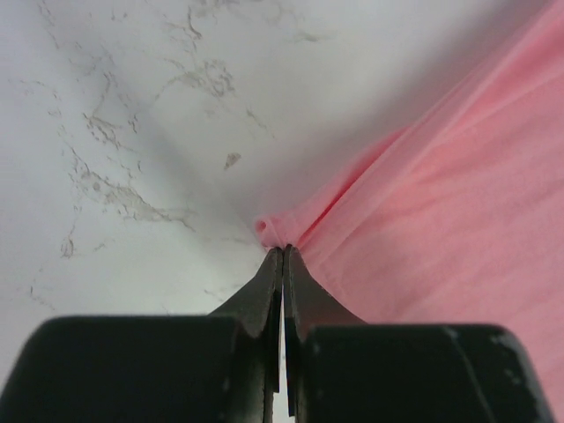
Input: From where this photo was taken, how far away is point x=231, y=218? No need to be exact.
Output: 201 millimeters
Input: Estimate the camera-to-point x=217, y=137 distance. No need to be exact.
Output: 189 millimeters
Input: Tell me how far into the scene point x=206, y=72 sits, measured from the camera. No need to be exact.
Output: 181 millimeters
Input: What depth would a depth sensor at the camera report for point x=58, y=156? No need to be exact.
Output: 189 millimeters
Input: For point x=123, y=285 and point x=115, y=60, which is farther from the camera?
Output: point x=123, y=285
